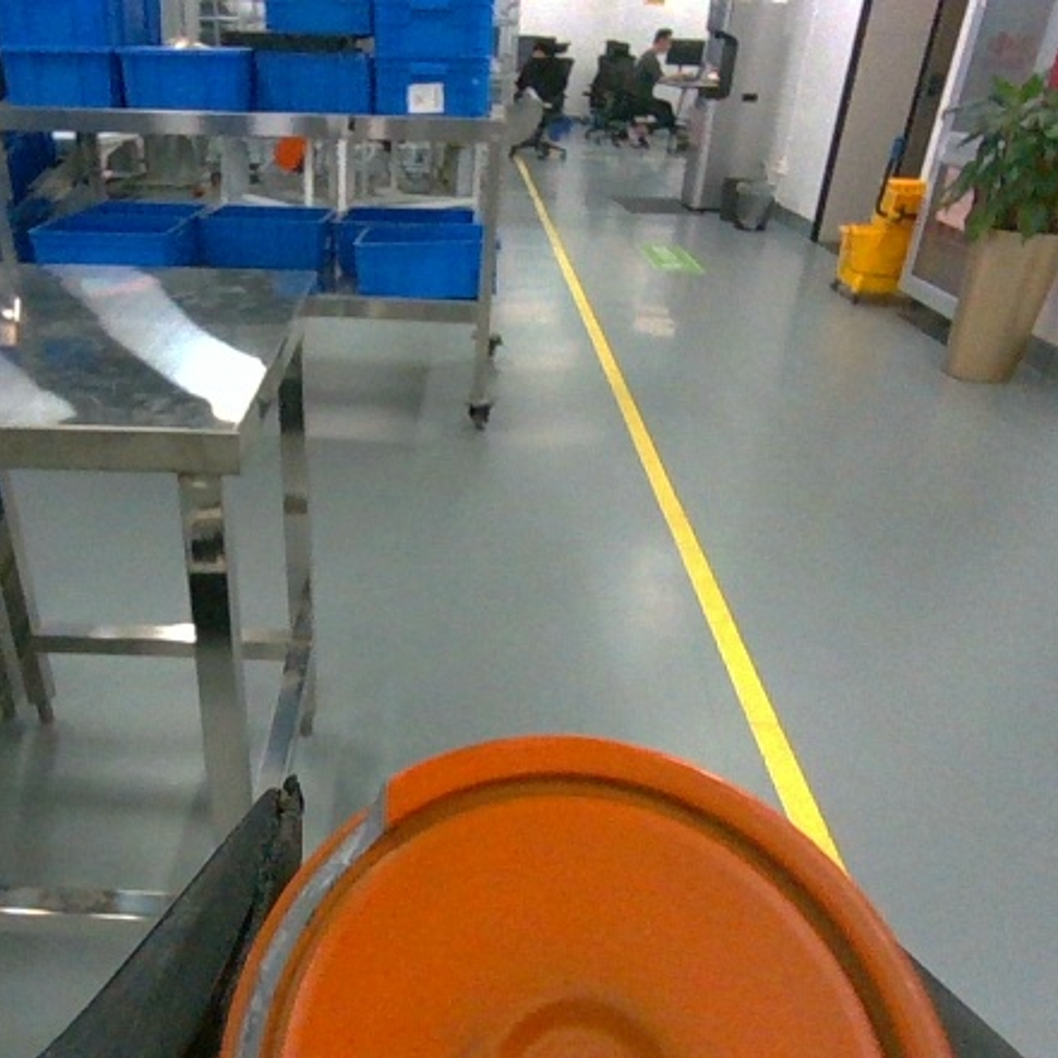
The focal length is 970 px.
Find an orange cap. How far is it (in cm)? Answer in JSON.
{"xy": [593, 963], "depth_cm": 6.4}
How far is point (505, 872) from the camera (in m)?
0.066
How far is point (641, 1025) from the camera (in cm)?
6.2
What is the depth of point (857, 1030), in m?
0.061
